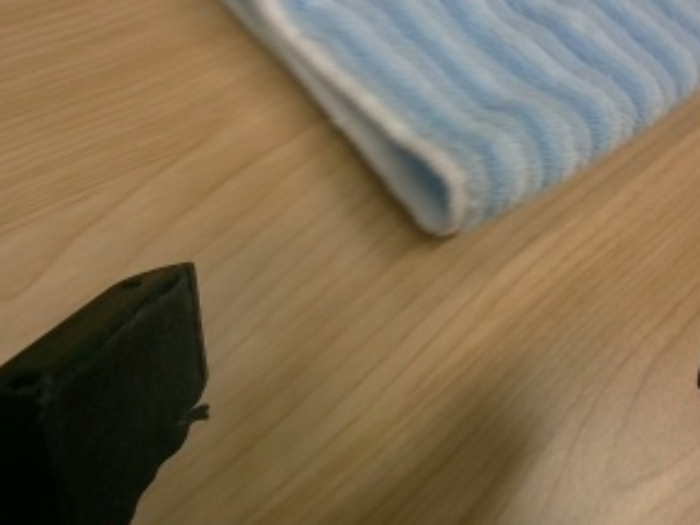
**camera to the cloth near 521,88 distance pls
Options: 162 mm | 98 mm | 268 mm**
162 mm

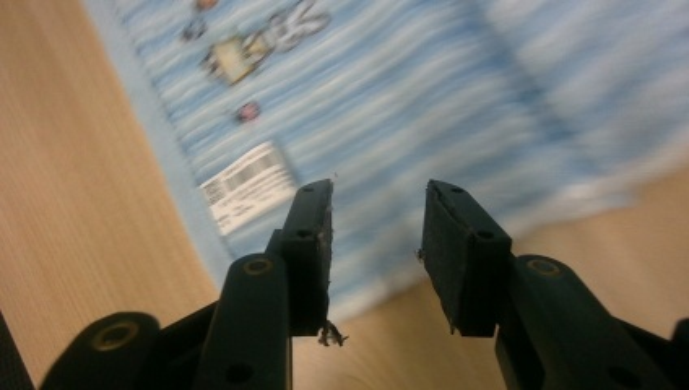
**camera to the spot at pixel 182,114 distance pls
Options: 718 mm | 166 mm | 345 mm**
166 mm

